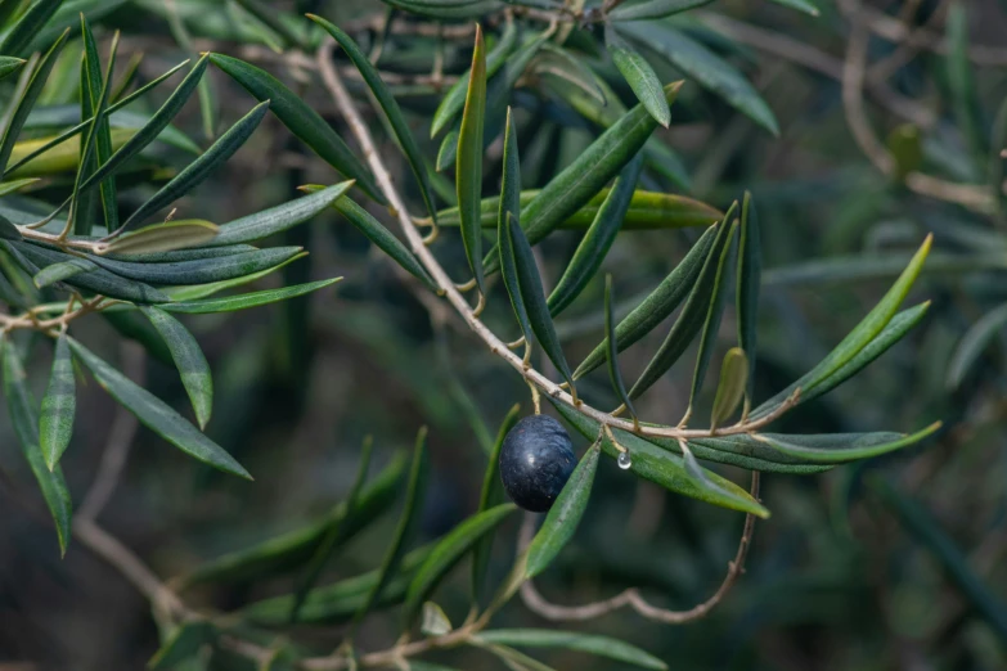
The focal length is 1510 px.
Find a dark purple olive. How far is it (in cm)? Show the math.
Location: (536, 462)
Endpoints: (530, 509), (542, 415)
Size in the image = √((542 − 530)² + (509 − 415)²) = 95 px
Physical size ≈ 1.8 cm
Distance from the camera = focal length × physical size / size in the image = 1510 × 1.8 / 95 = 28.6 cm
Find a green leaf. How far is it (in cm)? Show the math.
Location: (473, 163)
Endpoints: (476, 25), (479, 289)
Size in the image = √((479 − 476)² + (289 − 25)²) = 264 px
Physical size ≈ 5.1 cm
Distance from the camera = focal length × physical size / size in the image = 1510 × 5.1 / 264 = 29.2 cm
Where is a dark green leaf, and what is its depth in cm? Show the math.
Location: (385, 107)
Endpoints: (313, 14), (436, 215)
Size in the image = √((436 − 313)² + (215 − 14)²) = 236 px
Physical size ≈ 5.0 cm
Distance from the camera = focal length × physical size / size in the image = 1510 × 5.0 / 236 = 32.0 cm
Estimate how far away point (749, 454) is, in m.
0.289
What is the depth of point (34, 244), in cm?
29.5
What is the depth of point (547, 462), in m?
0.290
